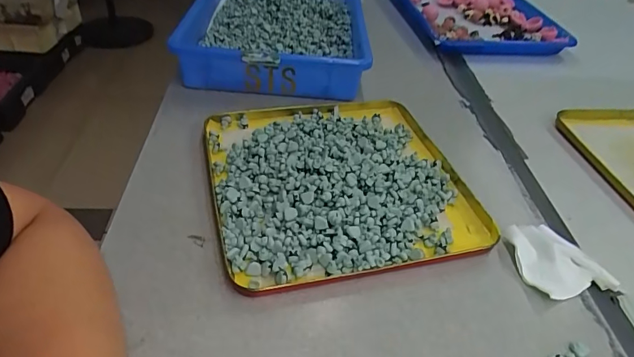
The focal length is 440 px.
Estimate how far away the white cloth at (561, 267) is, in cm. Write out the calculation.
Edges: (510, 225), (604, 290)
Real size ≈ 9.9 cm
Size in the image = √((604 - 510)² + (290 - 225)²) = 114 px
Depth = focal length · real size / size in the image = 440 · 9.9 / 114 = 38.2 cm
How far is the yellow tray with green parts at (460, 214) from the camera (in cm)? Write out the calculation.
Edges: (223, 265), (494, 220)
Real size ≈ 27.3 cm
Size in the image = √((494 - 223)² + (265 - 220)²) = 275 px
Depth = focal length · real size / size in the image = 440 · 27.3 / 275 = 43.7 cm
